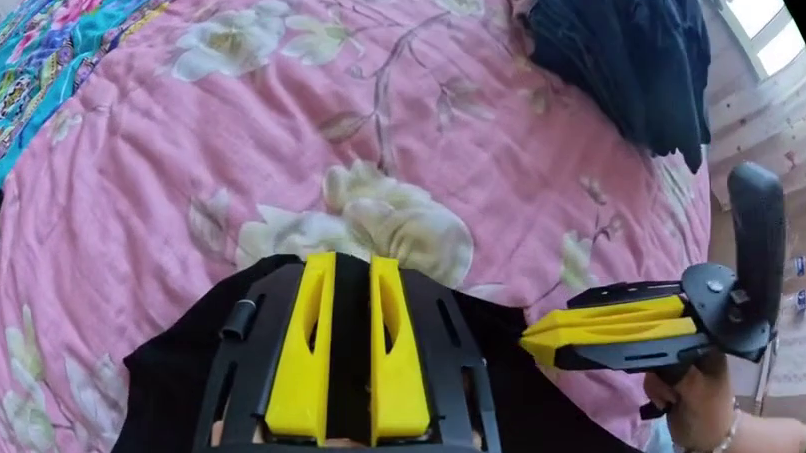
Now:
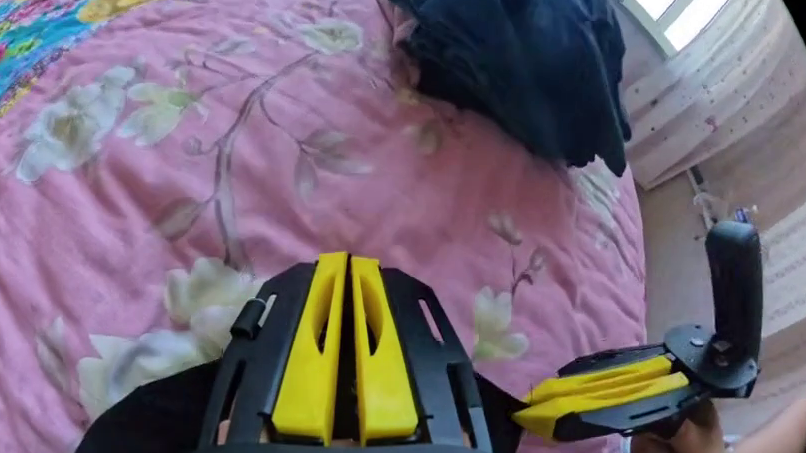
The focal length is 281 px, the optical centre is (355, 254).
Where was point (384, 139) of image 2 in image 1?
[504, 95]
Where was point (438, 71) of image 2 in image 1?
[550, 47]
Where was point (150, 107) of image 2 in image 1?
[310, 35]
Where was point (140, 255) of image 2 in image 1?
[308, 149]
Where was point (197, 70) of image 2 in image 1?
[348, 12]
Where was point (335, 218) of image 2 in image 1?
[465, 147]
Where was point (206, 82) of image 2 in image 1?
[358, 23]
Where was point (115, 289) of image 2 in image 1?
[283, 171]
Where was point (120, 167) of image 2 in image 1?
[289, 78]
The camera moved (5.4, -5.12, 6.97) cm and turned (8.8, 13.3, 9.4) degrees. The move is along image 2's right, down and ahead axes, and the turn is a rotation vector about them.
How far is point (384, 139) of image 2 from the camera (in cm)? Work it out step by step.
Match in image 1: (504, 95)
Lens distortion: too large to triangulate
Depth by eye ~ 30.5 cm
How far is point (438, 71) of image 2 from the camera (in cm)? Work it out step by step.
Match in image 1: (550, 47)
Lens distortion: too large to triangulate
Depth by eye ~ 34.4 cm
